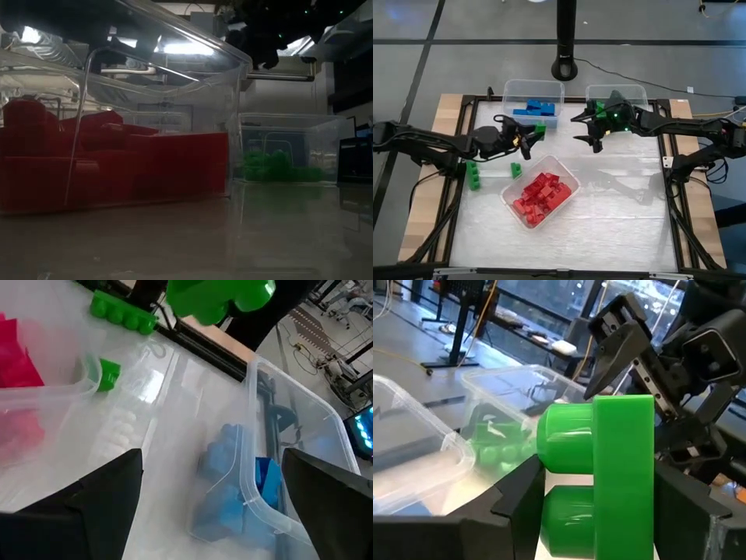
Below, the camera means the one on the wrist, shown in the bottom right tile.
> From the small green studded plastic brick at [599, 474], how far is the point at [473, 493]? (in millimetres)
Around 368 mm
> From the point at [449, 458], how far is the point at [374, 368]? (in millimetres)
Around 2598 mm
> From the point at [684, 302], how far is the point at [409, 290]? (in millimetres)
Around 5027 mm
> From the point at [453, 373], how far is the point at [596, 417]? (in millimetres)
Around 2999 mm
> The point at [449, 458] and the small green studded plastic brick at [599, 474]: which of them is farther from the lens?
The point at [449, 458]
